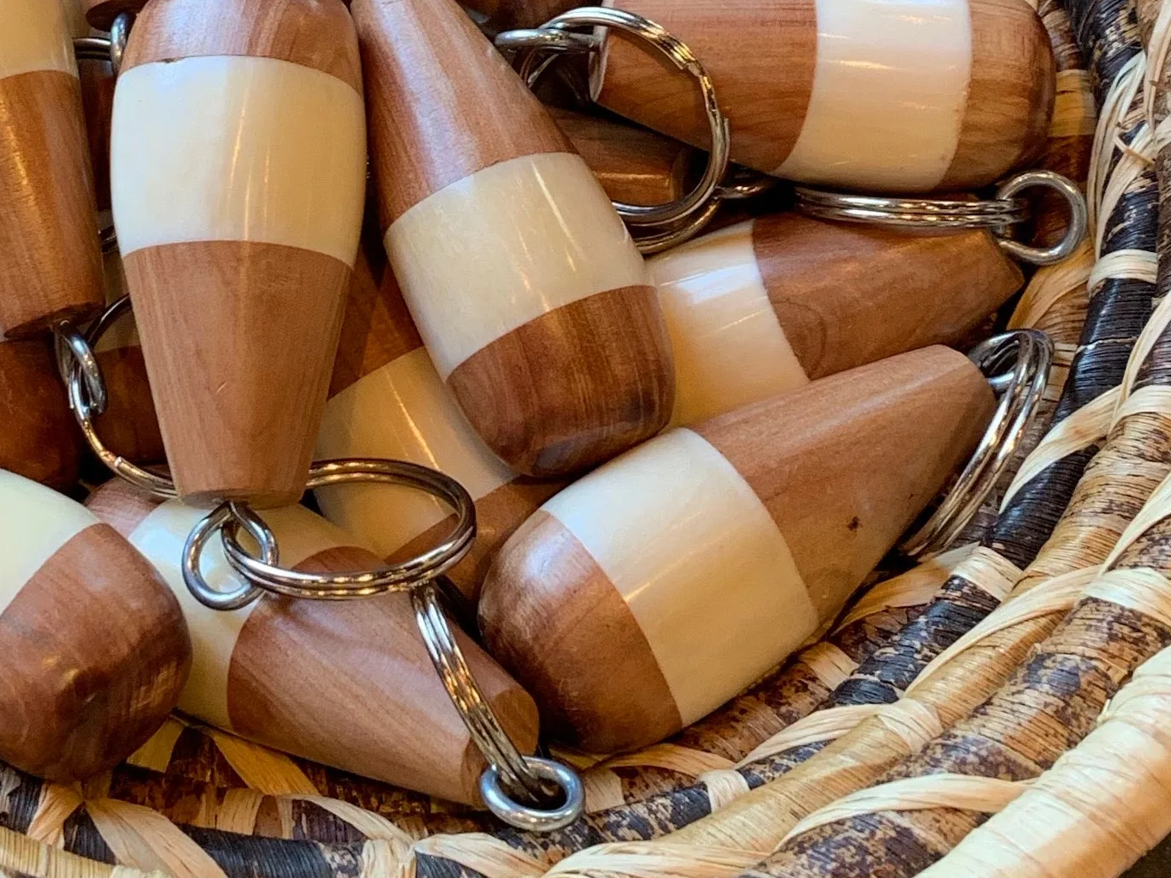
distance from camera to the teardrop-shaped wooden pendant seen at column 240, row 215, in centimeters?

The camera is 34.0cm from the teardrop-shaped wooden pendant seen at column 240, row 215.

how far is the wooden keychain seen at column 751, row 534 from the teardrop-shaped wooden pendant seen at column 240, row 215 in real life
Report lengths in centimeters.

I'd say 6.1cm.

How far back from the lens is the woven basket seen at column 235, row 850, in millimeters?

Depth: 340mm.

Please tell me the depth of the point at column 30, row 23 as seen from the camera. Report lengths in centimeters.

The camera is 36.4cm from the point at column 30, row 23.

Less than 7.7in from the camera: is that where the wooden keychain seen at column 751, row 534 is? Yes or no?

no

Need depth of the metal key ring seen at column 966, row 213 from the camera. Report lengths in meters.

Maybe 0.364m.

